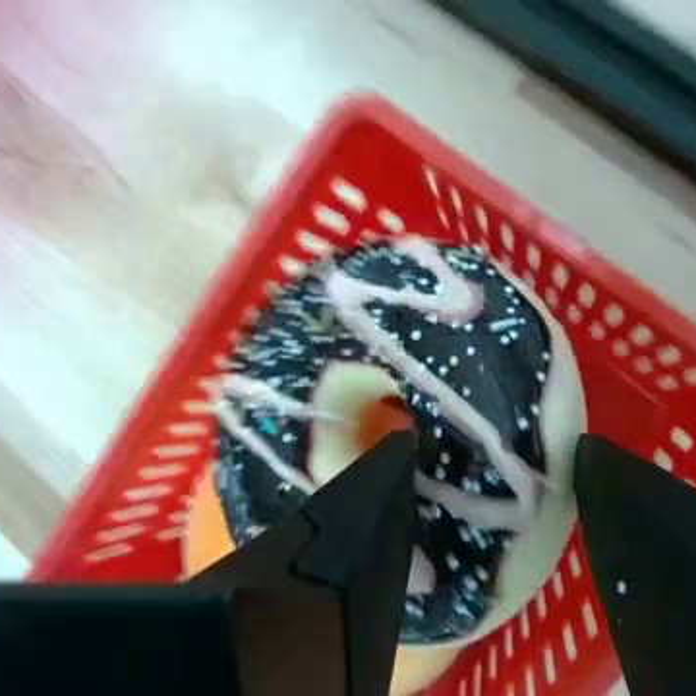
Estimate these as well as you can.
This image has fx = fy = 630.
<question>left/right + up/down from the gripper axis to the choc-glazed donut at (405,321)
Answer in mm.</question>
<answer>left 16 mm, then up 21 mm</answer>
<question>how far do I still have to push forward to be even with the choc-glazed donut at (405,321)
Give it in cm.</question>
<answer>1.1 cm</answer>
